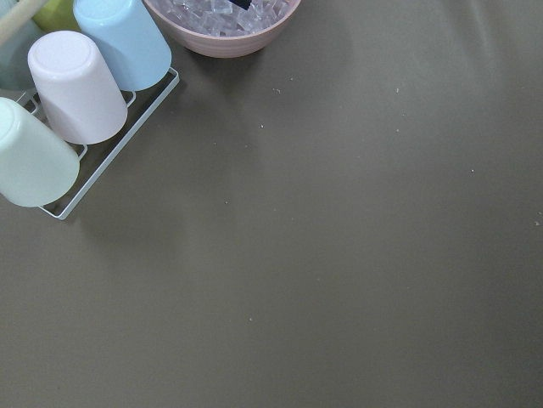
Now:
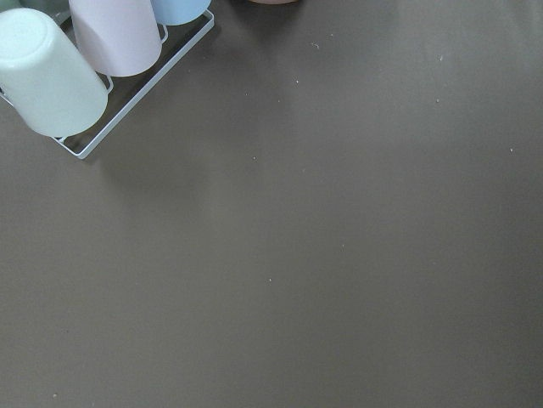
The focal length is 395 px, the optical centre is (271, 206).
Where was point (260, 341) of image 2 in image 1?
[246, 380]
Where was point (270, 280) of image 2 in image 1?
[251, 319]
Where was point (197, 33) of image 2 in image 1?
[163, 90]
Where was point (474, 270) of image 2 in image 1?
[449, 290]
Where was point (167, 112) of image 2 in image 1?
[141, 167]
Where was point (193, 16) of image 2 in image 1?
[156, 80]
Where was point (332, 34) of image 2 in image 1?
[291, 78]
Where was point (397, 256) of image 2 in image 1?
[372, 283]
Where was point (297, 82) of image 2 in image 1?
[262, 126]
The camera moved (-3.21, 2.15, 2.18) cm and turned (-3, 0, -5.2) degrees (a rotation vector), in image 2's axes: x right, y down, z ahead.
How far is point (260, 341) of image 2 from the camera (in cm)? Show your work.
Same point in image 1: (246, 380)
Lens distortion: small
Without the rotation = (246, 380) rotated by (3, 0, 5.2) degrees = (232, 353)
Parallax in x = 232 - 260 = -28 px
Pixels from centre = 232 - 271 = -39 px
Depth = (focal length · move right - pixels from centre · move ahead) / parallax = (395 · (-3.21) - (-39) · 2.18) / (-28) = (-1267.95 - (-85.02)) / (-28) = -1182.93 / (-28) = 42.2 cm
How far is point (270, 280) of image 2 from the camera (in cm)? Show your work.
Same point in image 1: (251, 319)
Lens distortion: small
Without the rotation = (251, 319) rotated by (3, 0, 5.2) degrees = (242, 295)
Parallax in x = 242 - 270 = -28 px
Pixels from centre = 242 - 271 = -29 px
Depth = (focal length · move right - pixels from centre · move ahead) / parallax = (395 · (-3.21) - (-29) · 2.18) / (-28) = (-1267.95 - (-63.22)) / (-28) = -1204.73 / (-28) = 43.0 cm
